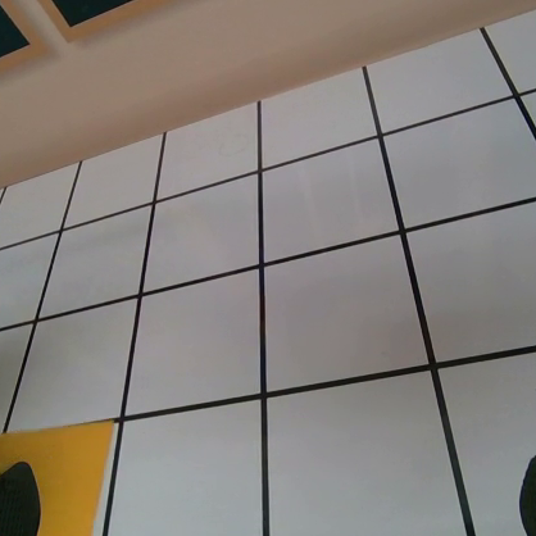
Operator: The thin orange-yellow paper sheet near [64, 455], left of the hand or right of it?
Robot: left
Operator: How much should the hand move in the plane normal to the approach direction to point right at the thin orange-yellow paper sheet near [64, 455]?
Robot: 14 cm left, 17 cm down
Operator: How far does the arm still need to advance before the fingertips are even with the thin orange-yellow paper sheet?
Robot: approximately 18 cm
